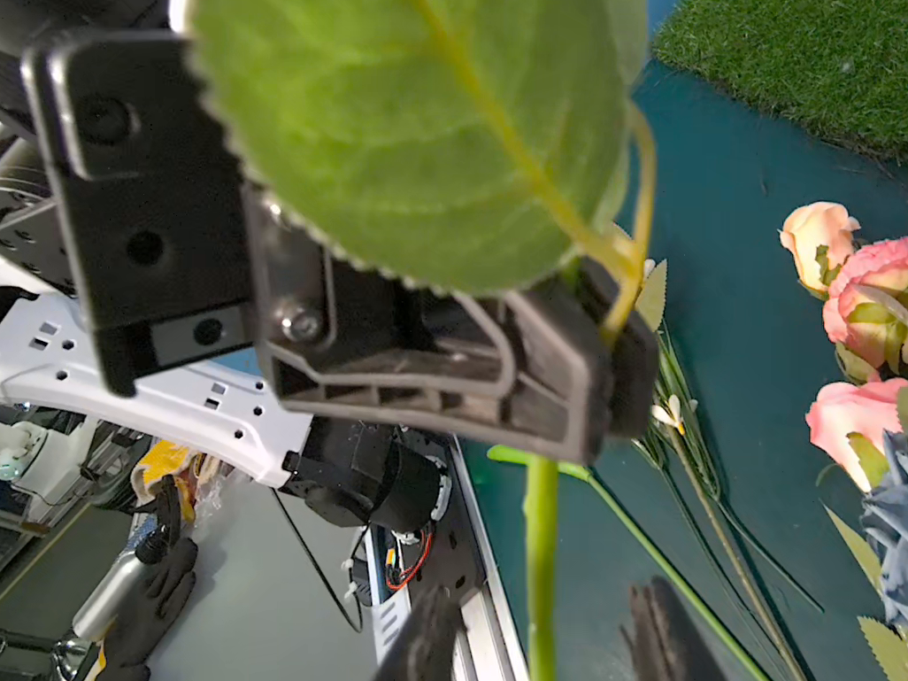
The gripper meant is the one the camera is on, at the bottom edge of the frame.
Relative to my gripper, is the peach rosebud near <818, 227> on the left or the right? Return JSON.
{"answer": "right"}
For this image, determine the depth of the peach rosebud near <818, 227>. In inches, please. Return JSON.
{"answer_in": 15.6}
